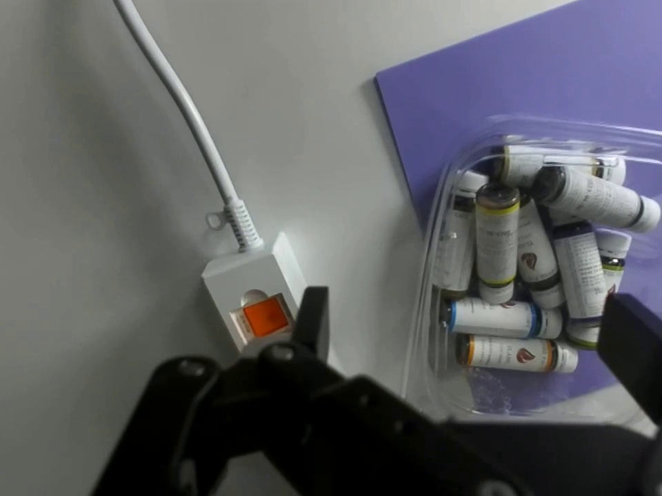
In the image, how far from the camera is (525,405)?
355 millimetres

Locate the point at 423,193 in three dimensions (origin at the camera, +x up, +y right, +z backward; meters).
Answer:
(0.035, 0.058, -0.314)

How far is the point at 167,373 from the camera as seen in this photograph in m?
0.109

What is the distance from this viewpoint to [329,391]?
9.5 centimetres

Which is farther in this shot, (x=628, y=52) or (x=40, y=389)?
(x=40, y=389)

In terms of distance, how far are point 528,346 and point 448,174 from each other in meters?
0.125

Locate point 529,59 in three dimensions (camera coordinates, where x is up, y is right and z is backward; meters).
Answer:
(0.112, 0.118, -0.291)

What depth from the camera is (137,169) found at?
31.6 cm

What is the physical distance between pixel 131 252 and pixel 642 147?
32.9 cm

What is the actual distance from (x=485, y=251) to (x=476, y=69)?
0.107m

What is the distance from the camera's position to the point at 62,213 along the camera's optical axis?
0.325m

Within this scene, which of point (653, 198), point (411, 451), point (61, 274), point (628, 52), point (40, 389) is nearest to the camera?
point (411, 451)

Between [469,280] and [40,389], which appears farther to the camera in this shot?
[40,389]

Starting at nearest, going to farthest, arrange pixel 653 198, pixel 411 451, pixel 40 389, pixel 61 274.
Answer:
pixel 411 451, pixel 653 198, pixel 61 274, pixel 40 389

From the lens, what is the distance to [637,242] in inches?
12.22

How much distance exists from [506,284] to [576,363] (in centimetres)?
7.9

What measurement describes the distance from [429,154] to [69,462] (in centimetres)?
33.0

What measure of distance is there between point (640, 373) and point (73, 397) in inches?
13.92

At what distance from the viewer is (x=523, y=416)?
0.358 meters

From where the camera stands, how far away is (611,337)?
0.486ft

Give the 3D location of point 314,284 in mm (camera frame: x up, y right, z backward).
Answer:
(-24, -11, -336)

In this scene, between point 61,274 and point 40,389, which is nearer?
point 61,274

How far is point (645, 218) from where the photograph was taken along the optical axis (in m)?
0.281
